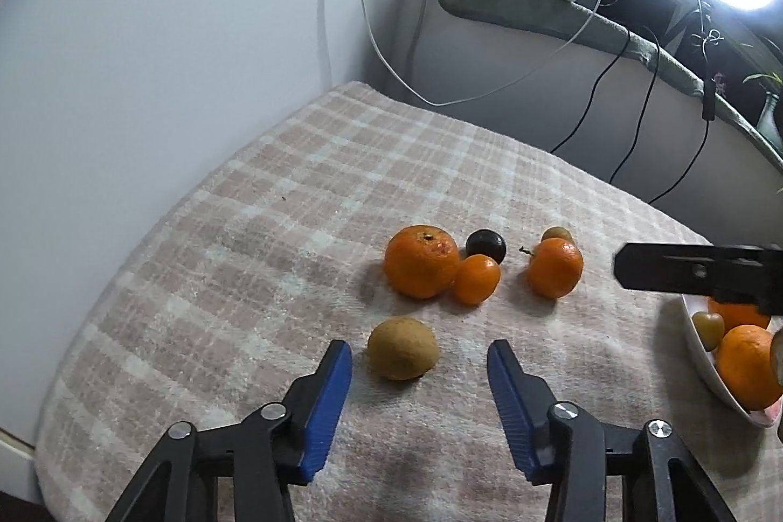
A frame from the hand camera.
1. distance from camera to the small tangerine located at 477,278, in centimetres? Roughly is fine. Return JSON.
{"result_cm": 18}
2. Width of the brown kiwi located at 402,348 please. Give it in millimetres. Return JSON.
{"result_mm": 30}
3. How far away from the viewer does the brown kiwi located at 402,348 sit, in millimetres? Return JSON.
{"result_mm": 130}
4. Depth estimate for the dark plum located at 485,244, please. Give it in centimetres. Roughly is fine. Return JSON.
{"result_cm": 20}
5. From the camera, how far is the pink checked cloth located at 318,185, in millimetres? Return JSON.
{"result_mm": 223}
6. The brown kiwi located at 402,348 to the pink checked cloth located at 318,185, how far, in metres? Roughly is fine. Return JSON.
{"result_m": 0.14}
